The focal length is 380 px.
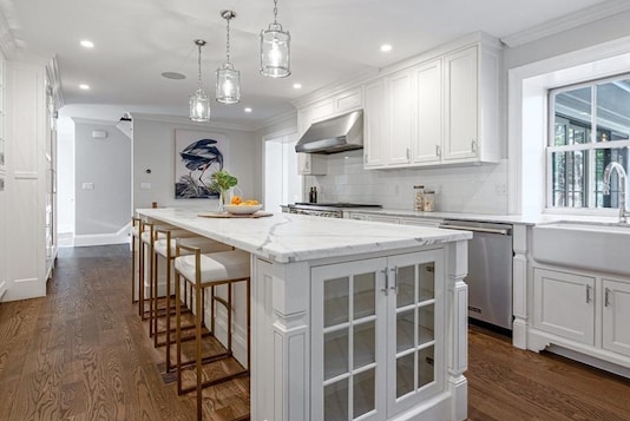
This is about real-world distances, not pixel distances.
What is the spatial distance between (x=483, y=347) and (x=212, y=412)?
70.0 inches

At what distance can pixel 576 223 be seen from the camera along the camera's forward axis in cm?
254

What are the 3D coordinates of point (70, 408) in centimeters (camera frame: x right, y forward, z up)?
(-117, 191, -94)

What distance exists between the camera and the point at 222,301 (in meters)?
2.37

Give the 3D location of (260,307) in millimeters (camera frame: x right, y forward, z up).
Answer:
(-202, 1445, -359)

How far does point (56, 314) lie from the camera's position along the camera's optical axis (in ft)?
11.0

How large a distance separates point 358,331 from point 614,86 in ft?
9.83

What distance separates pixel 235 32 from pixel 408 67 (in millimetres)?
1725

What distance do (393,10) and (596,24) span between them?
1.46m

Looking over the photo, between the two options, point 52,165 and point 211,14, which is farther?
point 52,165

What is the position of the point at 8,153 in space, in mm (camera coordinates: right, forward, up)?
(-2902, 3743, 542)

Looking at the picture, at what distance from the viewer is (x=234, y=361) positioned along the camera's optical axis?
2363 mm

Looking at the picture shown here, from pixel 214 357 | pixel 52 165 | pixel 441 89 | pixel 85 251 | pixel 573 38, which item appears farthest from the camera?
pixel 85 251

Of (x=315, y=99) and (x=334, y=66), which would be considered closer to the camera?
(x=334, y=66)

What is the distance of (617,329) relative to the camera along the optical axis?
211cm

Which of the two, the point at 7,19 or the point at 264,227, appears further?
the point at 7,19

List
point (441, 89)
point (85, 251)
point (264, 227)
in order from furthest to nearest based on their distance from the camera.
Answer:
point (85, 251), point (441, 89), point (264, 227)

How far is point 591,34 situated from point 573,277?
70.2 inches

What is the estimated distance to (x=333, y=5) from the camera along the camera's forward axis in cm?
268

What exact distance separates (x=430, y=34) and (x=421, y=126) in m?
0.85

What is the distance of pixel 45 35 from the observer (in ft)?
10.9

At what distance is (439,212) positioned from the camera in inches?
142

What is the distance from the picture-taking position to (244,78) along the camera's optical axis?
4.59m
